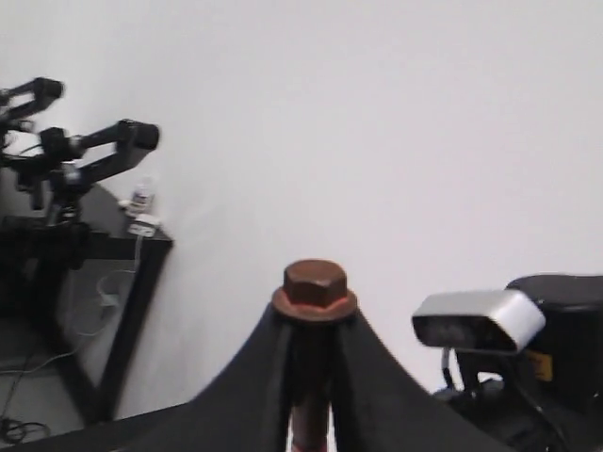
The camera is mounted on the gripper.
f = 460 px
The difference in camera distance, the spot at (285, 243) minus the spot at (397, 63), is 0.220m.
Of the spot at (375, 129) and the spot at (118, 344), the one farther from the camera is the spot at (118, 344).
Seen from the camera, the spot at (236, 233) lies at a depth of 1.221m.
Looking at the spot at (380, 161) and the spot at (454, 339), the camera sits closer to the spot at (454, 339).
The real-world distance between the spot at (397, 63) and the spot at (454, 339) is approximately 0.703m.
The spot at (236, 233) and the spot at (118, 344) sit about 0.650m from each other.
